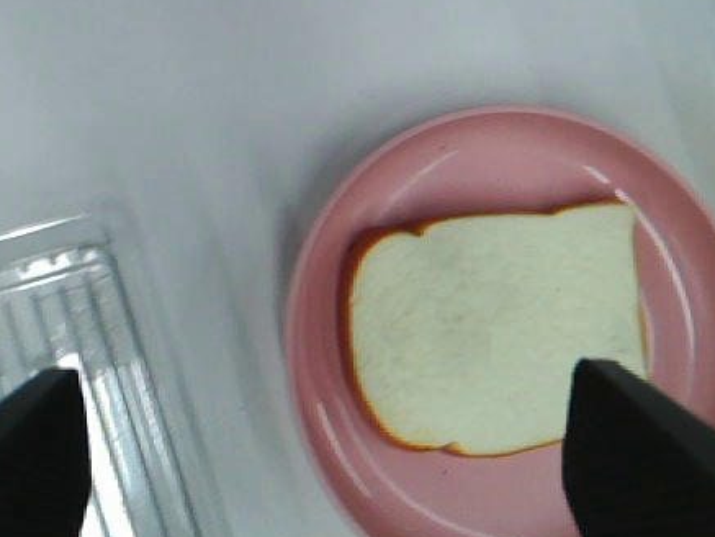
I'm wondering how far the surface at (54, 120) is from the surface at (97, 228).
Around 4.9 cm.
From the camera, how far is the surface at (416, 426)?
Around 33.9 cm.
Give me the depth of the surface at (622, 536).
Around 10.7 cm.
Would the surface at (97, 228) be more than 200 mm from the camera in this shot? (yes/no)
Yes.
